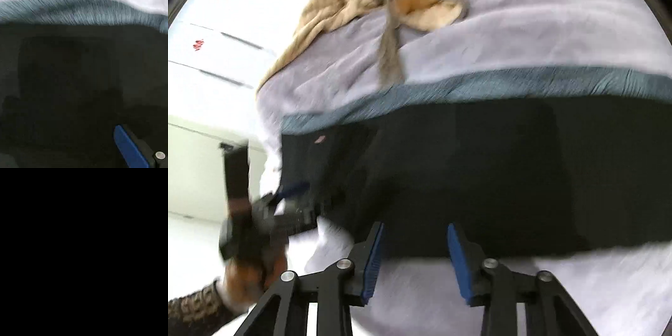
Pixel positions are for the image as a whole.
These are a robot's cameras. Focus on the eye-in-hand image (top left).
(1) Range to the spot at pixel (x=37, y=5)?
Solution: 125mm.
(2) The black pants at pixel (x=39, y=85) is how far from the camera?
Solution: 120mm.
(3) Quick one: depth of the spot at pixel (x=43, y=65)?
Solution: 123mm.
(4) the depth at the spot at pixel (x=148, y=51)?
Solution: 150mm.
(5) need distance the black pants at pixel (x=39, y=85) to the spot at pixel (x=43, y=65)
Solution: 17mm.
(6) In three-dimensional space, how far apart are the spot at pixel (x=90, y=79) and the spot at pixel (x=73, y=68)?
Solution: 18mm.
